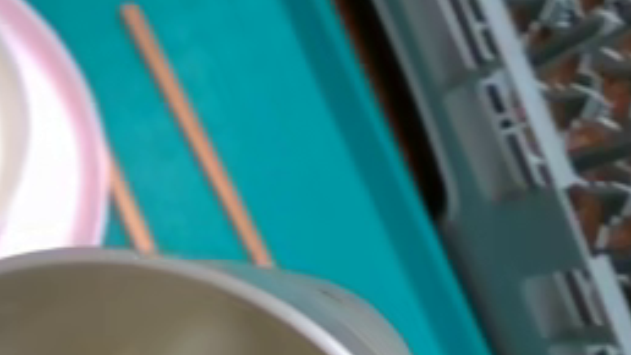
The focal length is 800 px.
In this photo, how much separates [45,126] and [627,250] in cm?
25.5

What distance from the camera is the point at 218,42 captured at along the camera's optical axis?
14.19 inches

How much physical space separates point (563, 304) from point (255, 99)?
0.160m

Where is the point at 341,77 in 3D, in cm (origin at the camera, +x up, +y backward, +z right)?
(4.4, -36.2, 1.3)

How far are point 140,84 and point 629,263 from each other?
0.230 metres

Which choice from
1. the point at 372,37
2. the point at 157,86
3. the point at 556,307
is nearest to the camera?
the point at 556,307

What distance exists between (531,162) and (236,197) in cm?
12.6

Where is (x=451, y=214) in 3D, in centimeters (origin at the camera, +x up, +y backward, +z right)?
(-1.7, -35.4, 6.2)

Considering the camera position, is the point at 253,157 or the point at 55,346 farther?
the point at 253,157

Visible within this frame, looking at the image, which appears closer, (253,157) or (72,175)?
(72,175)

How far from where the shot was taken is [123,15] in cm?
34.8

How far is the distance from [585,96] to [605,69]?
0.042 metres

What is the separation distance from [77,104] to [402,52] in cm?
13.1

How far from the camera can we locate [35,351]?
12.5cm

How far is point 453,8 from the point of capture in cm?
32.0

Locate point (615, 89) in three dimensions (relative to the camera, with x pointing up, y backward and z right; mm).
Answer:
(48, -413, 161)

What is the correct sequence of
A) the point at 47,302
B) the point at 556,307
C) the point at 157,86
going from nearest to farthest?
the point at 47,302 → the point at 556,307 → the point at 157,86

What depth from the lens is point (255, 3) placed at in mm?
368

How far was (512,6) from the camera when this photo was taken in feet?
1.301

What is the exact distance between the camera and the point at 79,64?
1.123ft

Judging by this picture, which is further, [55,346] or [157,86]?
[157,86]

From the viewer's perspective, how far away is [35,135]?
327 millimetres

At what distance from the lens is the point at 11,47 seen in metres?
0.325
